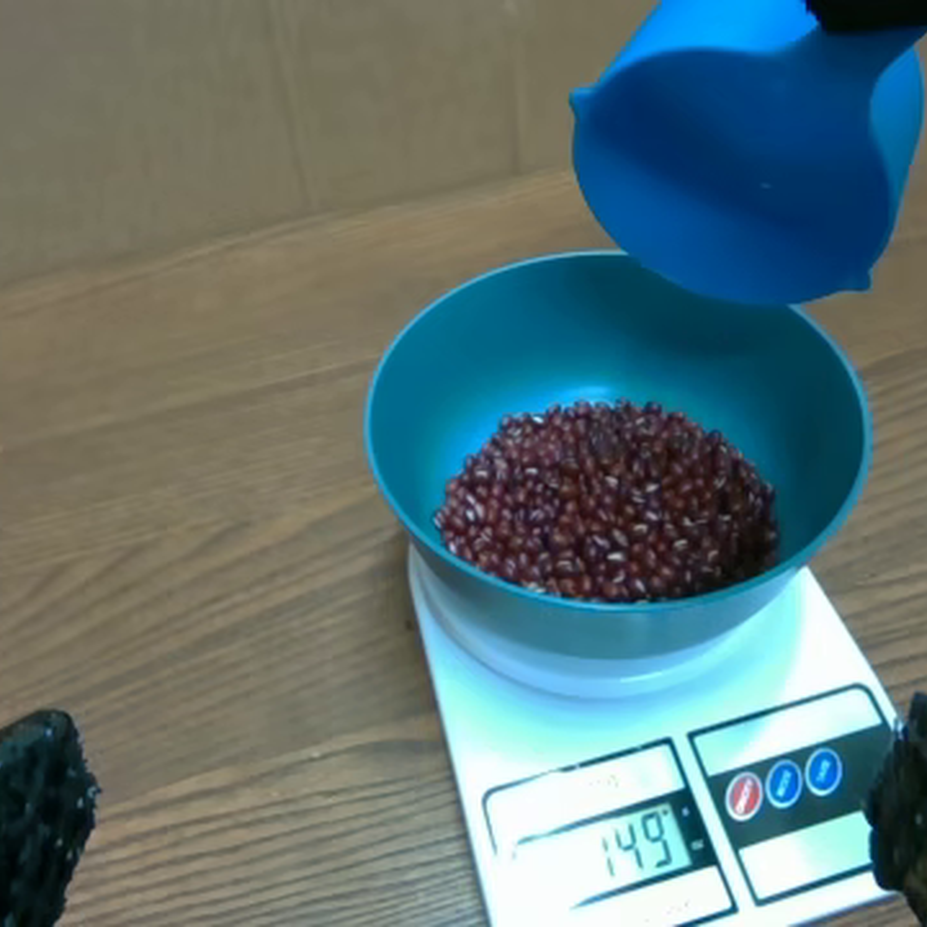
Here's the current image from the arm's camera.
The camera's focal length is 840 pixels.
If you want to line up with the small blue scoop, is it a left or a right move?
right
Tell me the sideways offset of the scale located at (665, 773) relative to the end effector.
right 6 cm
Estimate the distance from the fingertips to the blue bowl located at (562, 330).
28 cm
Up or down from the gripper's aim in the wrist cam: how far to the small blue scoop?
up 6 cm
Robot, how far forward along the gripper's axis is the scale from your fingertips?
14 cm
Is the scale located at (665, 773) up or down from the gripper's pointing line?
down
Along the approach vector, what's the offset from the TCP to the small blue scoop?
14 cm
